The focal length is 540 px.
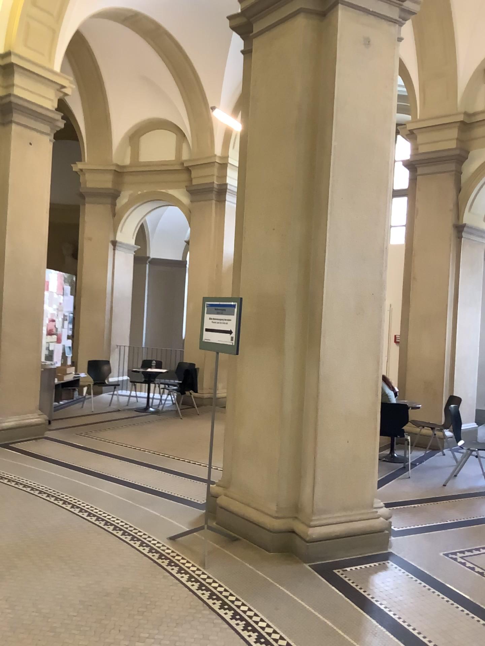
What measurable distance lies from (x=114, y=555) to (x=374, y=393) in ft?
7.14

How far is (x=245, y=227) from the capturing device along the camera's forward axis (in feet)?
14.3

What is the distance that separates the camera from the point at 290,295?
393cm

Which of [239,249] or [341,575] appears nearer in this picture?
[341,575]

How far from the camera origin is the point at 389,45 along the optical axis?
402cm

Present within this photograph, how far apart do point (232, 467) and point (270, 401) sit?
25.8 inches

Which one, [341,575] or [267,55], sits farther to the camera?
[267,55]

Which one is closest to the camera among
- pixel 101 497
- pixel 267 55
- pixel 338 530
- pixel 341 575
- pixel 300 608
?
pixel 300 608

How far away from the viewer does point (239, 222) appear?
4.40m

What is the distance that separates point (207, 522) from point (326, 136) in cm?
304

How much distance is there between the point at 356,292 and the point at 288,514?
1.71 meters

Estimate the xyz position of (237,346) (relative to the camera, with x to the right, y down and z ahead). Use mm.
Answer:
(-46, 188, 4098)

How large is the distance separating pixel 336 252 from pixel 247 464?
177 cm

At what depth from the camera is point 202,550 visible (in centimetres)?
376

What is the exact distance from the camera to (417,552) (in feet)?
12.9

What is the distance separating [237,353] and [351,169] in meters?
1.62

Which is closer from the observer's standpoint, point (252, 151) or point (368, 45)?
point (368, 45)

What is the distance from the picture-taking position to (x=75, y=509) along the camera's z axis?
14.4ft

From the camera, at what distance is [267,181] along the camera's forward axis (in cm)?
419

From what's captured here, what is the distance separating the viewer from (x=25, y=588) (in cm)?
315

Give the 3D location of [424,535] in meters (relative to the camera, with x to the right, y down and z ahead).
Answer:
(1.42, 1.68, 4.23)

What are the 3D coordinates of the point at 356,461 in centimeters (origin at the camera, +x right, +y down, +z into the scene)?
(85, 106, 404)

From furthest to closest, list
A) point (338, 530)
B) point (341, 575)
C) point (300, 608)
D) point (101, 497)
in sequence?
point (101, 497), point (338, 530), point (341, 575), point (300, 608)
